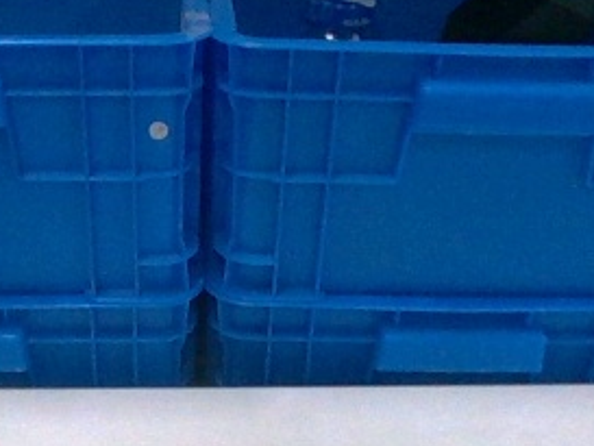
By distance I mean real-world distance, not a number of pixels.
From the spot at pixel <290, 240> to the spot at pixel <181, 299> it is 72 millimeters.
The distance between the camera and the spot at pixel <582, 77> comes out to 485 millimeters.
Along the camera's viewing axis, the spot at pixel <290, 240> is 516 millimeters out.
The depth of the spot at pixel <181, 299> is 513 millimeters.
